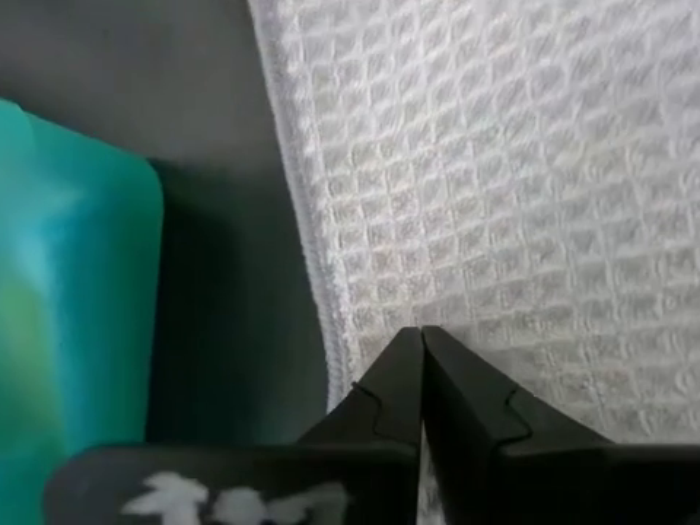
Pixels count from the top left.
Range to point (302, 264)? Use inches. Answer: It's 5.7 in away.
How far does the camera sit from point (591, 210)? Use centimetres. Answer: Looks like 10.0 cm.
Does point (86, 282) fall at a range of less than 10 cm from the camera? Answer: no
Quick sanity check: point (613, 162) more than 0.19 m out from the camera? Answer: no
